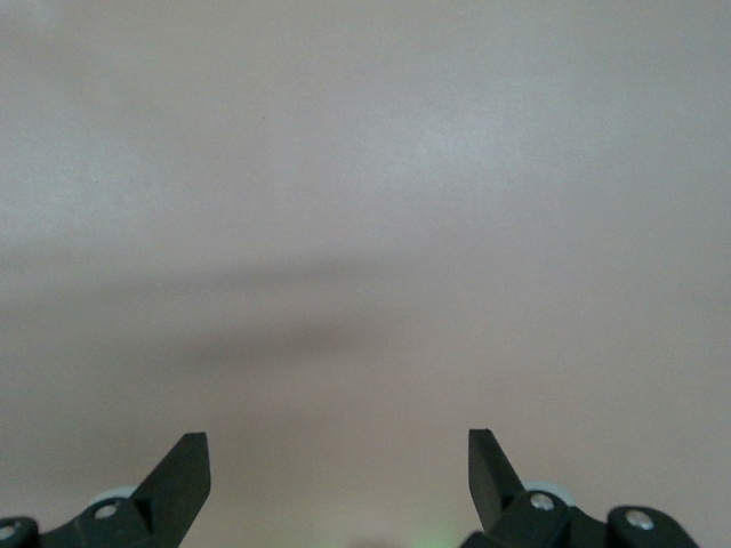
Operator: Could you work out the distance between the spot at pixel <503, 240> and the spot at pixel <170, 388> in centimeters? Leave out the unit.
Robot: 53.0
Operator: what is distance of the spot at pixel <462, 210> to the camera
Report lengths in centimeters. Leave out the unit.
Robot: 59.6
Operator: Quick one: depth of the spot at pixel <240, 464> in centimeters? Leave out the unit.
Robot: 67.3
